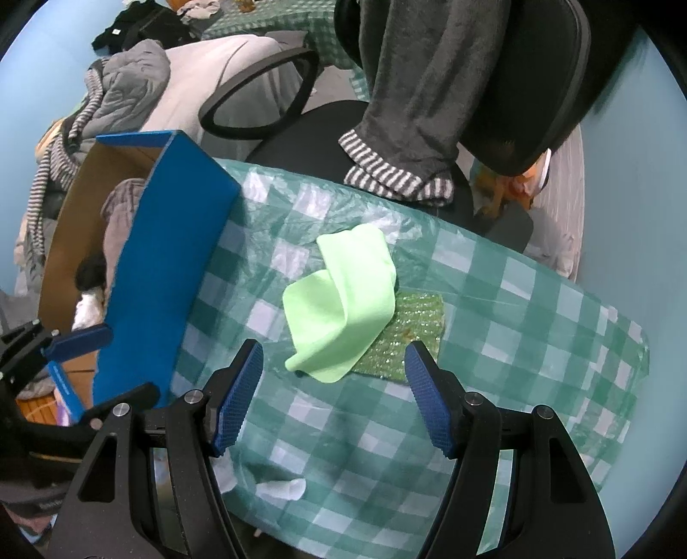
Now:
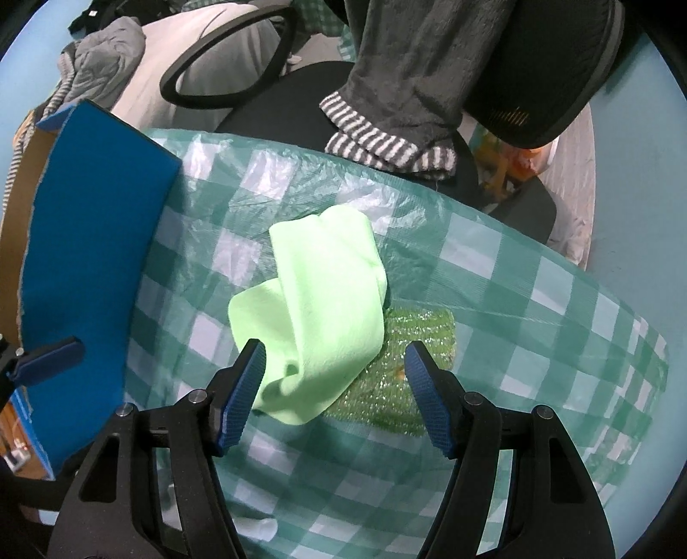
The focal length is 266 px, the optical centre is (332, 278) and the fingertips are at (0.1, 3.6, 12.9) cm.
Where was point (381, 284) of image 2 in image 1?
[393, 275]
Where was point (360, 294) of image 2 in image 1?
[378, 282]
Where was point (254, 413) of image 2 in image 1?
[297, 375]
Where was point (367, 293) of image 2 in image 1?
[383, 282]
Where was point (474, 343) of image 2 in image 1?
[458, 317]
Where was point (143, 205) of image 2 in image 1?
[212, 218]
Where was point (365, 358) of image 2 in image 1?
[382, 324]
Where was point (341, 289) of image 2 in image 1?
[368, 277]
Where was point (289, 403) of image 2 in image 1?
[325, 364]
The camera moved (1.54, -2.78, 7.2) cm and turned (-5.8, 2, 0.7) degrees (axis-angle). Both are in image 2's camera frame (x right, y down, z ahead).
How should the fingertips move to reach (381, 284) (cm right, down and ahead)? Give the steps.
Same point in image 1: (393, 275)
Lens distortion: small
Without the rotation = (393, 275) rotated by (5.8, -2, -0.7) degrees = (383, 247)
Parallax in y = 247 - 284 = -37 px
Pixels from centre = 247 - 278 = -31 px
Depth = (focal length * move down - pixels from centre * move ahead) / parallax = (266 * (-2.78) - (-31) * 7.2) / (-37) = (-739.48 - (-223.2)) / (-37) = -516.28 / (-37) = 14.0 cm
Right of the camera = (x - centre x) * depth / focal length = (381 - 332) * 14.0 / 266 = 2.6 cm
Down from the camera = (y - centre y) * depth / focal length = (284 - 278) * 14.0 / 266 = 0.3 cm
Offset = (right, down, depth) - fingertips = (2.6, 0.3, 14.0) - (0.1, 3.6, 12.9) = (2.5, -3.3, 1.1) cm
Is that point where the fingertips would close? no
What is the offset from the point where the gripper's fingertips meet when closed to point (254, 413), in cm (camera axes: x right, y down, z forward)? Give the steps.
Same point in image 1: (297, 375)
Lens distortion: too large to triangulate
Estimated depth ~ 15.9 cm
Right of the camera ~ -5.3 cm
Down from the camera ~ 9.3 cm
Offset = (right, down, depth) - fingertips = (-5.3, 9.3, 15.9) - (0.1, 3.6, 12.9) = (-5.4, 5.7, 3.0) cm
Is that point where the fingertips would close? no
